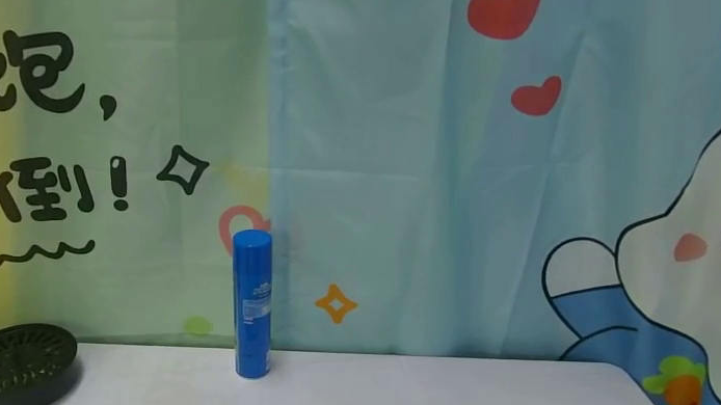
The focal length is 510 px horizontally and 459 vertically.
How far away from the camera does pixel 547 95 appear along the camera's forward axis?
683 mm

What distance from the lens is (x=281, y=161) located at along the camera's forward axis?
2.177ft

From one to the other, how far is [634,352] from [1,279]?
0.923 m

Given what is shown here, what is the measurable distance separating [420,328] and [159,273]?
40.9cm

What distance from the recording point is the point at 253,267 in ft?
2.074

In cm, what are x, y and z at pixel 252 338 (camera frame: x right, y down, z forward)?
(-14.4, 20.4, 66.7)

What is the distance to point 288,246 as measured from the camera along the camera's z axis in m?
0.713

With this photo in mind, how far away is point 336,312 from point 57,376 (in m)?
0.418

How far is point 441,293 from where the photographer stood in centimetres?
77.1

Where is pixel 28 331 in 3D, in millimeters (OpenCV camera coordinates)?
(-479, 204, 656)

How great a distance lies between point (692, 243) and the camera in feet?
2.366

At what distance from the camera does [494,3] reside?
2.052 feet

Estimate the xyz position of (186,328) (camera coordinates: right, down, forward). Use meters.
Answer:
(-0.273, 0.219, 0.760)

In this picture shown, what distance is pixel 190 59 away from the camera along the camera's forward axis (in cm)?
59.1

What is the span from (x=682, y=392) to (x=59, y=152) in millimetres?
928

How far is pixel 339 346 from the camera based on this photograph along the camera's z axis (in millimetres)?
798

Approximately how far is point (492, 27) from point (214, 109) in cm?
32.8

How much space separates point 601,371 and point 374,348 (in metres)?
0.337
